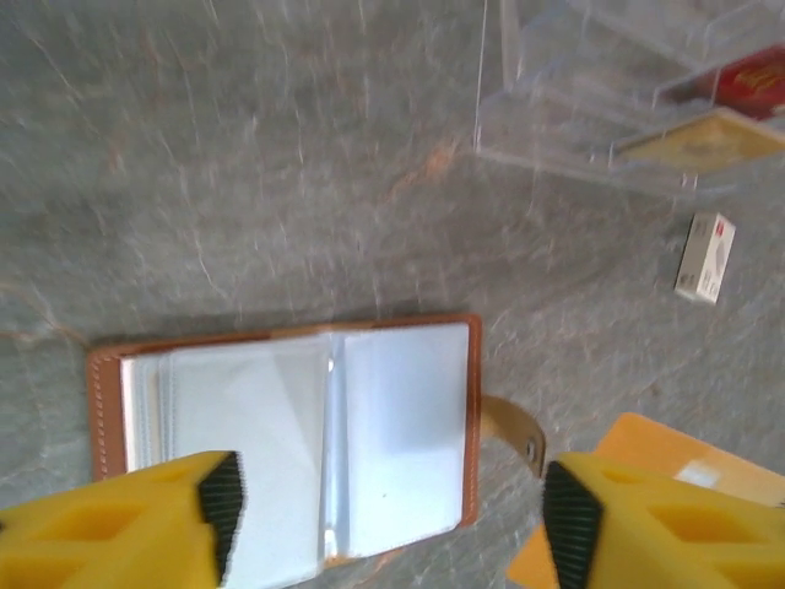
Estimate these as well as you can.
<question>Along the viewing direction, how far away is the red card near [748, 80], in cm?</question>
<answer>23.4 cm</answer>
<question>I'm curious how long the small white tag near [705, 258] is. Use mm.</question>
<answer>60 mm</answer>
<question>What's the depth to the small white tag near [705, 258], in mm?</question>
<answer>317 mm</answer>
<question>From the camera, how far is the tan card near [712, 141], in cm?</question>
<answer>25.2 cm</answer>
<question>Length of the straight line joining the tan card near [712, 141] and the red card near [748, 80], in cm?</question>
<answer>3.1 cm</answer>
